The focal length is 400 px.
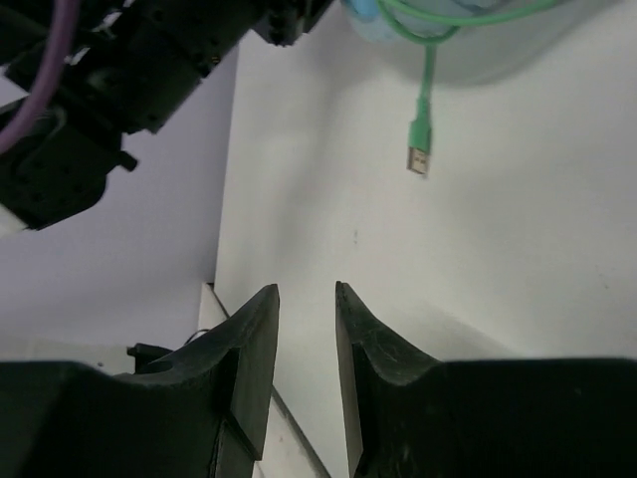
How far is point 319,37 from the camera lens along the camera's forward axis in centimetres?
35.7

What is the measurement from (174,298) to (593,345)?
2.352ft

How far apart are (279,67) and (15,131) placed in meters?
0.301

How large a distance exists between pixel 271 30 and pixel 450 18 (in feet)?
0.401

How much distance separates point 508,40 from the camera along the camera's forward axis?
178mm

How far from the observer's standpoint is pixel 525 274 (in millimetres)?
165

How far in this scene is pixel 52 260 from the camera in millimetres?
646

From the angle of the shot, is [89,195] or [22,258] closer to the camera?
[89,195]

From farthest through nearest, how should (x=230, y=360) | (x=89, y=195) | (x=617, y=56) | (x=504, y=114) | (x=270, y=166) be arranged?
(x=270, y=166), (x=89, y=195), (x=504, y=114), (x=617, y=56), (x=230, y=360)

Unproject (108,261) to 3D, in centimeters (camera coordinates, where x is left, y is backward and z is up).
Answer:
(36.9, -68.2, -3.4)

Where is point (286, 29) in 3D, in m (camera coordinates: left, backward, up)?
(0.022, -0.249, 0.135)

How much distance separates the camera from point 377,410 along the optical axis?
0.155 feet

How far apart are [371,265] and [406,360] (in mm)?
190

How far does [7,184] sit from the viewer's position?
0.742 feet

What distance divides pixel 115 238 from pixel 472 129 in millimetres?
649

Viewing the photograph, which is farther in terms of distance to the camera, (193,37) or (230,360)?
(193,37)

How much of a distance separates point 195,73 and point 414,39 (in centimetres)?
13.1

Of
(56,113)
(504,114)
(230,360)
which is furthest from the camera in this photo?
(56,113)

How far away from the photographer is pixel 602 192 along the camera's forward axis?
14.0 centimetres

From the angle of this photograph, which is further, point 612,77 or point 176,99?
point 176,99

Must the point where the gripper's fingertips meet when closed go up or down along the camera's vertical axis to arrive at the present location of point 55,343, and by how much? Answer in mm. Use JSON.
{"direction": "down", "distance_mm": 84}

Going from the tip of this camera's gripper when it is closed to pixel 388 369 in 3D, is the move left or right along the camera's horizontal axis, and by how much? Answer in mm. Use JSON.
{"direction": "right", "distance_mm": 17}

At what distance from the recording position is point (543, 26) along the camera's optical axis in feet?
0.534

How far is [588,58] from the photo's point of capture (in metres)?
0.146

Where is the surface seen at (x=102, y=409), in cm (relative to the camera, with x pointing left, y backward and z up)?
(2.1, -3.7, -1.6)

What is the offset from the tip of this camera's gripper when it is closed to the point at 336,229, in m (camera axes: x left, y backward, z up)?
(-0.018, -0.162, 0.029)

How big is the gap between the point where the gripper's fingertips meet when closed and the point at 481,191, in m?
0.101
